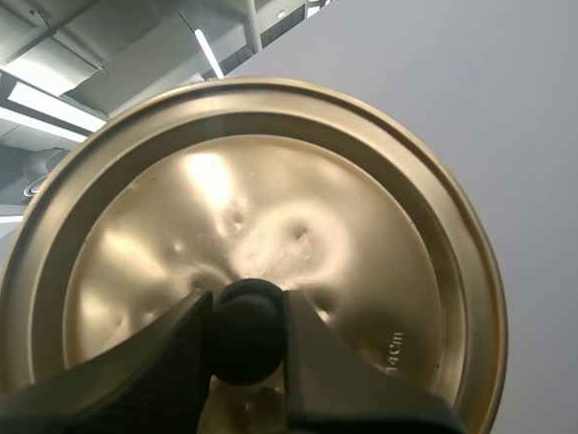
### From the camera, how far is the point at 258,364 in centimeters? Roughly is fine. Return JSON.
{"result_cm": 12}

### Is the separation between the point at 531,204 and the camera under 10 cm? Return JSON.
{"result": false}

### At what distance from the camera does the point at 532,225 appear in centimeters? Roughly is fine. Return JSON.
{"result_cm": 32}

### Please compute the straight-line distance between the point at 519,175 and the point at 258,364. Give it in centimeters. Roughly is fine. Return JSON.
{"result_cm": 30}

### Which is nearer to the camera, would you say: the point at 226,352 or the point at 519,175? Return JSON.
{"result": "point at 226,352"}

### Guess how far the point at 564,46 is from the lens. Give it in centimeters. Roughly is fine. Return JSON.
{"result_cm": 33}

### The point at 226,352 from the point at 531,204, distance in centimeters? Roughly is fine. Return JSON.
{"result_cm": 31}

